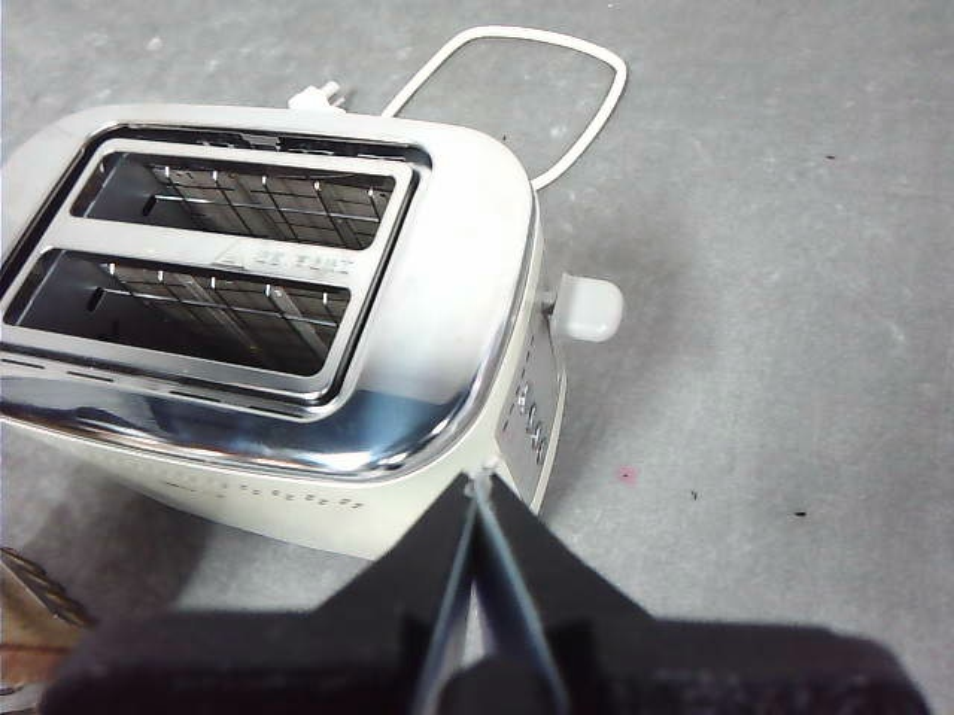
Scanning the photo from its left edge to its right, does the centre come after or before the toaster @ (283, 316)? after
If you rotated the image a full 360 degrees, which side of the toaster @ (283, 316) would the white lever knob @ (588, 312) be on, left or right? right
